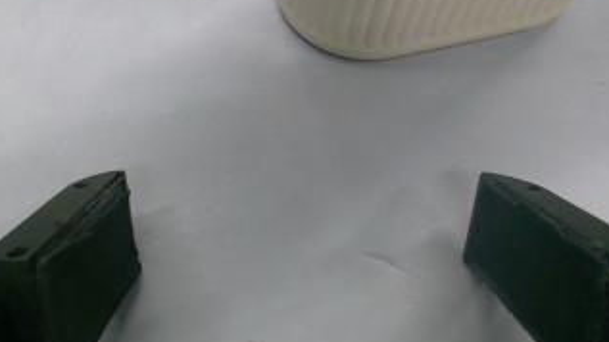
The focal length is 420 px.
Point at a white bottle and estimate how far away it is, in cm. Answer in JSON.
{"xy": [371, 14], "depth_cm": 11.3}
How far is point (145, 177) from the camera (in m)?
0.111
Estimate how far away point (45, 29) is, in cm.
13.1
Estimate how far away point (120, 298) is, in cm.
8.6
